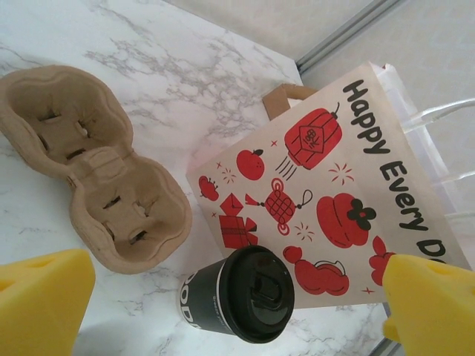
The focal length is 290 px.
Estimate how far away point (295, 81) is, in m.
0.76
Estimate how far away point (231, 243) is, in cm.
38.9
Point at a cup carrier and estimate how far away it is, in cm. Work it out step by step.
Position in the image: (96, 170)
Edge pixels: (24, 69), (166, 258)
Apparent span = sqrt((166 - 24)^2 + (258 - 69)^2) = 236 px
Real span ≈ 21.6 cm
Depth = focal length * real span / apparent span = 290 * 21.6 / 236 = 26.5 cm
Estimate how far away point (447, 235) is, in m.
0.23
